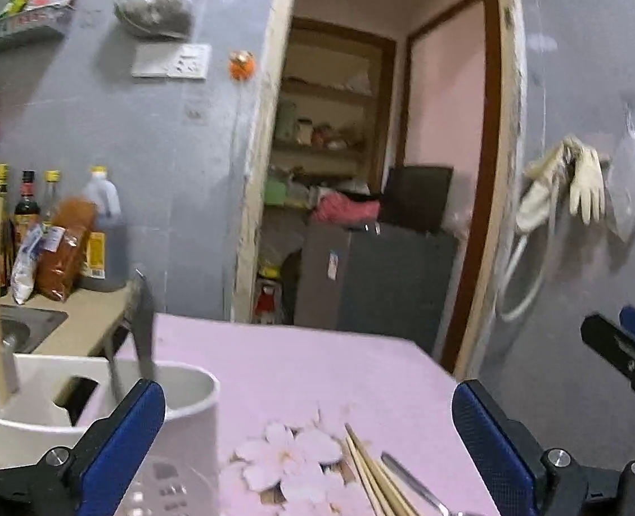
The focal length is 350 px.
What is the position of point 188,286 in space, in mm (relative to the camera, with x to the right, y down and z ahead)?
(-294, 63, 744)

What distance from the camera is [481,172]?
0.994m

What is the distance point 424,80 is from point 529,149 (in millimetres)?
1017

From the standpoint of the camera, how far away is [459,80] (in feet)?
4.442

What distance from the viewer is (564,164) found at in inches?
28.59

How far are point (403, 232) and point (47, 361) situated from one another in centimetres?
128.7

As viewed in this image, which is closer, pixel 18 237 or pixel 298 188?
pixel 18 237

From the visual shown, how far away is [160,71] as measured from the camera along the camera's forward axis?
2.040 feet

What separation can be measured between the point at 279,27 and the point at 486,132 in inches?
27.59

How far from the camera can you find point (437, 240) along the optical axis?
4.333ft

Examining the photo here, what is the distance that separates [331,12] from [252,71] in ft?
5.356

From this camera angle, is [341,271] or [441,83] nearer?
[341,271]

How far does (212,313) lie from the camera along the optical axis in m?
0.773

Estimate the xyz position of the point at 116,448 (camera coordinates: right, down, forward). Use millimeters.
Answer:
(-51, 47, 66)

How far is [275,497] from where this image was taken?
0.224m

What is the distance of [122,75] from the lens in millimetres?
605

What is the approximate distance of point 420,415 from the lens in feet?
1.205

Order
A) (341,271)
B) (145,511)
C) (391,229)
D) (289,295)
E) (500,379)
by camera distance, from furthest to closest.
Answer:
(289,295) > (391,229) > (341,271) > (500,379) > (145,511)

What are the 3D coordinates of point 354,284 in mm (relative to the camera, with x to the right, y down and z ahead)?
(133, 95, 1232)

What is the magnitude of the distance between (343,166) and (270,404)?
6.265 ft

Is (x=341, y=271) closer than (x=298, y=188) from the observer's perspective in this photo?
Yes

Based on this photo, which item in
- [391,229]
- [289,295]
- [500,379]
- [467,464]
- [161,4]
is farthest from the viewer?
[289,295]

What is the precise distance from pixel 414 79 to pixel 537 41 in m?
1.044
